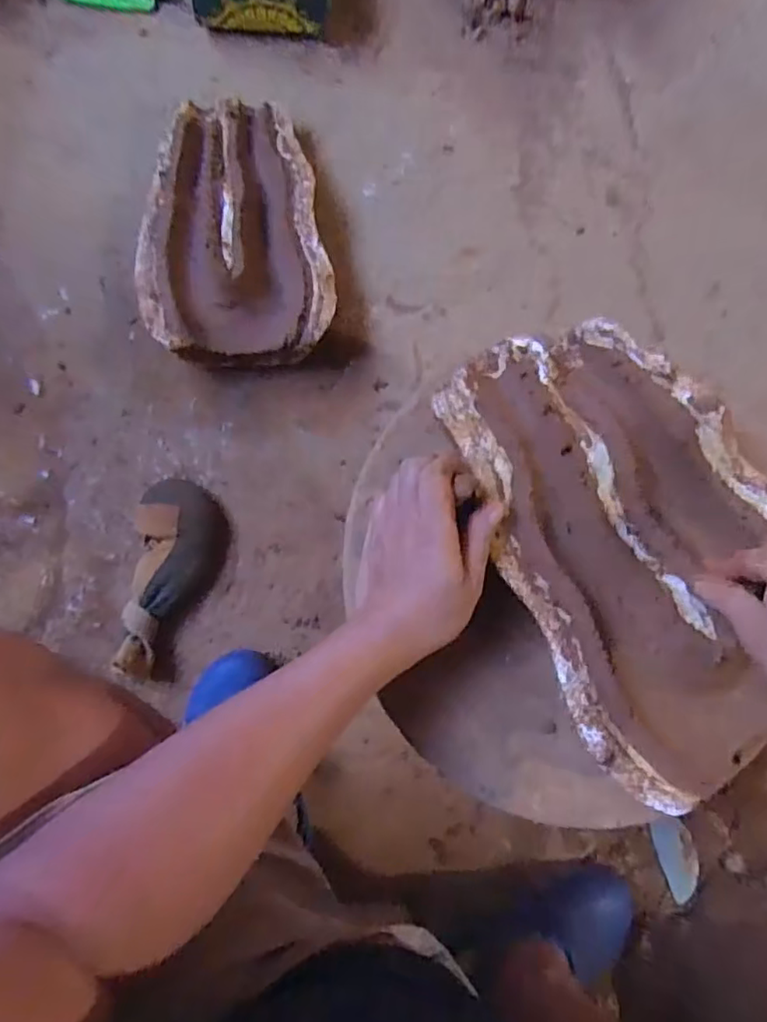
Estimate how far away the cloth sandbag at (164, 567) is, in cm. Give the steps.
Endpoints: (179, 478), (146, 679)
Physical size ≈ 24.2 cm
Size in pixels = √((179 − 146)² + (679 − 478)²) = 204 px
Focal length ≈ 580 px
Distance from the camera = focal length × physical size ÷ size in pixels = 580 × 24.2 ÷ 204 = 68.8 cm
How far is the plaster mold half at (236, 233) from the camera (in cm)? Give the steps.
Endpoints: (235, 99), (235, 367)
Physical size ≈ 33.9 cm
Size in pixels = 367 − 99 = 268 px
Distance from the camera = focal length × physical size ÷ size in pixels = 580 × 33.9 ÷ 268 = 73.4 cm
